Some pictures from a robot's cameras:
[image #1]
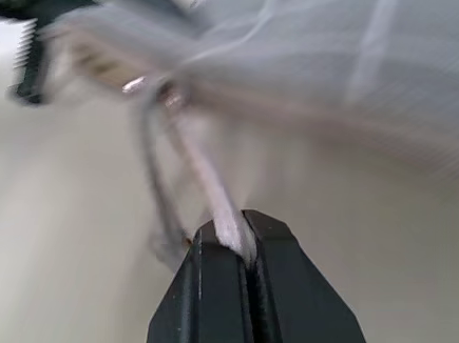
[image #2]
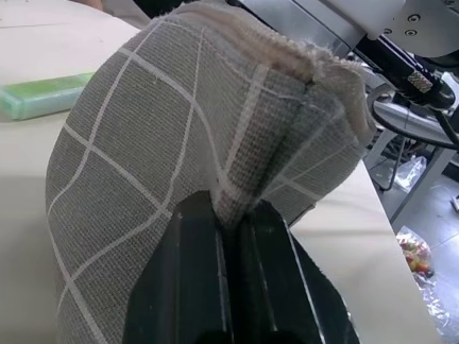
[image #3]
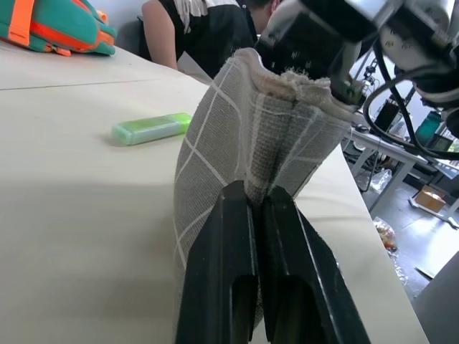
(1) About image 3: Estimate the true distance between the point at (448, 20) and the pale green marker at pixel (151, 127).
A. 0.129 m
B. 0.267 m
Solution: B
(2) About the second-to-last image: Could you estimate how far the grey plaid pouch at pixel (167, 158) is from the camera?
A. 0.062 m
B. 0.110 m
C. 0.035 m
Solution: B
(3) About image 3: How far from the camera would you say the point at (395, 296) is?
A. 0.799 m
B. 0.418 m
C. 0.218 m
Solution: C
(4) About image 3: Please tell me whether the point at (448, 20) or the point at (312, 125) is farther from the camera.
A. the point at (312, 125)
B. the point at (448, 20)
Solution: B
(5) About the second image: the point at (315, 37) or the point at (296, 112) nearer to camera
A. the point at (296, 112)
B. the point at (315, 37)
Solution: A
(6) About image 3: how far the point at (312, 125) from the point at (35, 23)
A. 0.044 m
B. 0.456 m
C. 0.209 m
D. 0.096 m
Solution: B
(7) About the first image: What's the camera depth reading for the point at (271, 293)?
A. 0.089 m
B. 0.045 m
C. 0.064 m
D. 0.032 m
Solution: C
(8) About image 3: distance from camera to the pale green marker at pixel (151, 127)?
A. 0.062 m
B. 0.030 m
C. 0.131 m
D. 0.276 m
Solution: D
